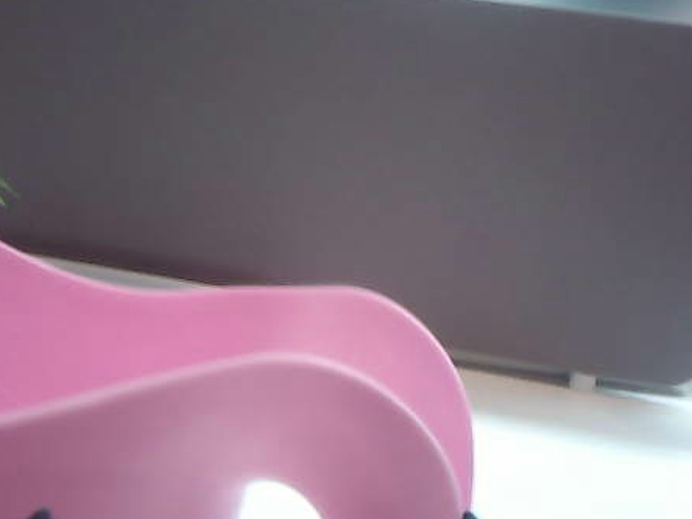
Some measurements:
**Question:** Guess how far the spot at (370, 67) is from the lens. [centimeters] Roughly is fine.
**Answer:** about 64 cm

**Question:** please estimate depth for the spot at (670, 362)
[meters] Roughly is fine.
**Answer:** about 0.70 m

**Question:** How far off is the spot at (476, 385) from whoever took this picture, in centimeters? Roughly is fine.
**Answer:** about 69 cm

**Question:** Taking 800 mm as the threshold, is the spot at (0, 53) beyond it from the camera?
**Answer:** no

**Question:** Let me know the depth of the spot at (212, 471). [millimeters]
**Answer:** about 152 mm

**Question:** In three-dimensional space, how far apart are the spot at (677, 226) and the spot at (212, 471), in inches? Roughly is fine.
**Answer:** about 24 in

